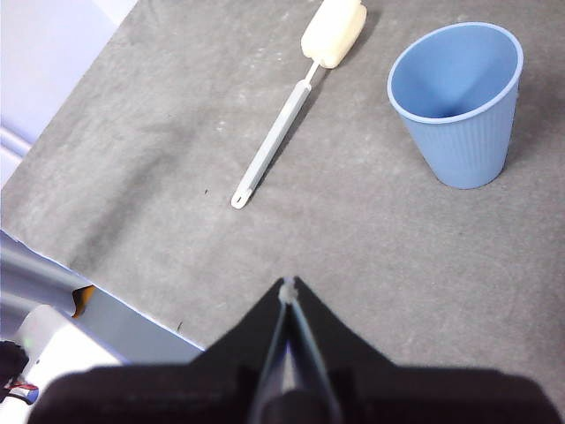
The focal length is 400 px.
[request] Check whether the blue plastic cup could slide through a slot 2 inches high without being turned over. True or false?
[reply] False
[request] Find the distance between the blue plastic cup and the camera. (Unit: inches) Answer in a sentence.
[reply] The camera is separated from the blue plastic cup by 12.4 inches.
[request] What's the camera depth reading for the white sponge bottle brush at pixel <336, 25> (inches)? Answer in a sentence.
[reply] The scene depth at the white sponge bottle brush at pixel <336, 25> is 17.3 inches.
